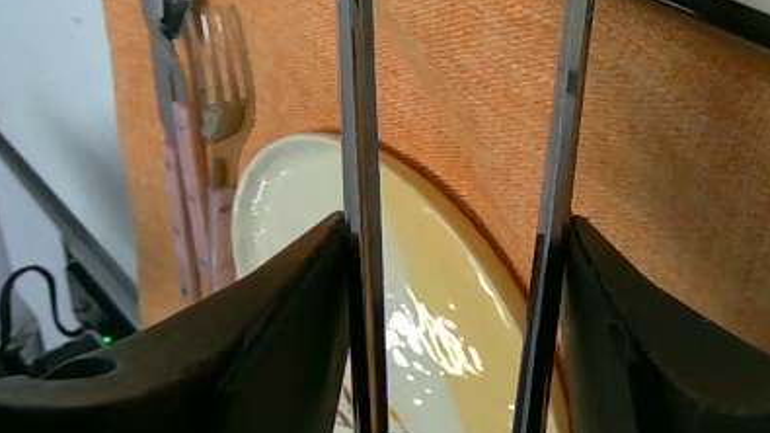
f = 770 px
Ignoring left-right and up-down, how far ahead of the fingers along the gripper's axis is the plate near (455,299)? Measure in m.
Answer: Approx. 0.054 meters
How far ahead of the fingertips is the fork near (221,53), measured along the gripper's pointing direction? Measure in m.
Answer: Approx. 0.174 meters
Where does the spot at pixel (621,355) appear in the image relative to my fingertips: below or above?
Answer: Below
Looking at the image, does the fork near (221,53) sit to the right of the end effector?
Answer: No
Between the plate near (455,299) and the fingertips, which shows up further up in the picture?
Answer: The fingertips
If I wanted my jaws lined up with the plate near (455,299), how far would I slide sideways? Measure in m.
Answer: 0.008 meters to the left
